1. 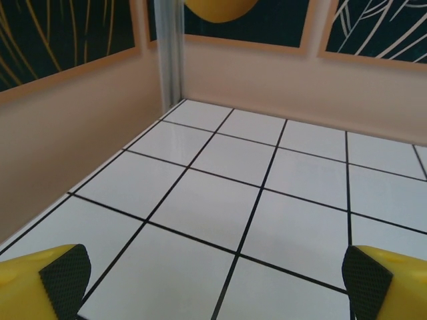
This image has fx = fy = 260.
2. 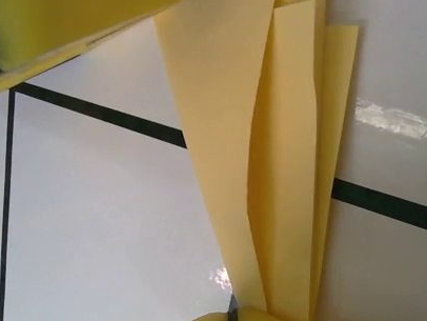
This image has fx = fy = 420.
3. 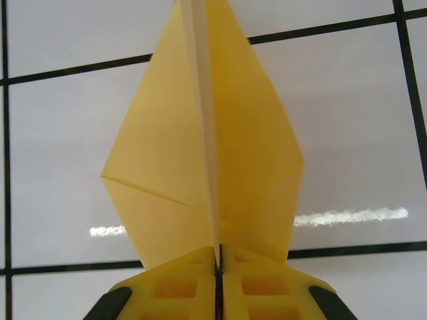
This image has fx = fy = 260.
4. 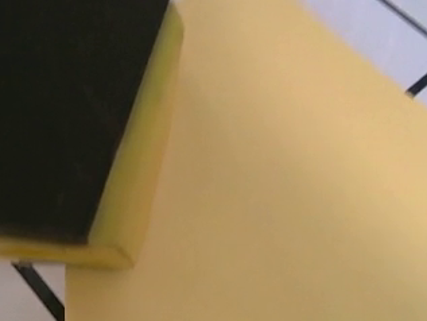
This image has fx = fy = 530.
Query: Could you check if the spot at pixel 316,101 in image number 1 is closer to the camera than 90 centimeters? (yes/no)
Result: yes
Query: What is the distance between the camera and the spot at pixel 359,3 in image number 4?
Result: The camera is separated from the spot at pixel 359,3 in image number 4 by 24.6 centimeters.
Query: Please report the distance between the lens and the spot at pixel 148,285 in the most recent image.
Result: The camera sees the spot at pixel 148,285 in the most recent image at a depth of 12.5 centimeters.
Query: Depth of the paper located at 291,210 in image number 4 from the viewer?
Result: The distance from the camera to the paper located at 291,210 in image number 4 is 15.5 centimeters.
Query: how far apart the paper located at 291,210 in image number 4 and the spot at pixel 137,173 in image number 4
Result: The paper located at 291,210 in image number 4 and the spot at pixel 137,173 in image number 4 sit about 9.5 centimeters from each other.
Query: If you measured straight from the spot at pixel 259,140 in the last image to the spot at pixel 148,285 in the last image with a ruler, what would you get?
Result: distance from the spot at pixel 259,140 in the last image to the spot at pixel 148,285 in the last image is roughly 6.1 centimeters
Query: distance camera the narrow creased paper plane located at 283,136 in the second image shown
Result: From the lens, the narrow creased paper plane located at 283,136 in the second image shown is about 8.4 centimeters away.
